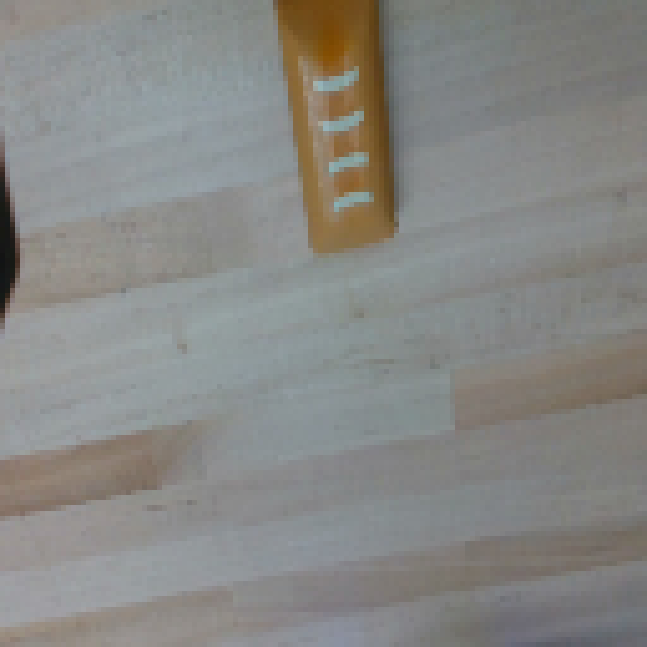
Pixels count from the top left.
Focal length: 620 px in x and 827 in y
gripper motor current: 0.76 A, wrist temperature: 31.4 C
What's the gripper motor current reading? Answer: The gripper motor current is 0.76 A.
Distance of pixel x=341, y=245 from the lens? Answer: 32.0 centimeters
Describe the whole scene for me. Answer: A light wooden surface with a striped, butcher-block look fills most of the view. An orange-brown object with four short whitish marks comes in from the top edge, and only part of it is visible. A bit of something dark shows at the left edge.
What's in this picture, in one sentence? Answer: It's a slightly blurry view of a pale wood surface with an orange-brown, bar-shaped object marked with white dashes at the top.
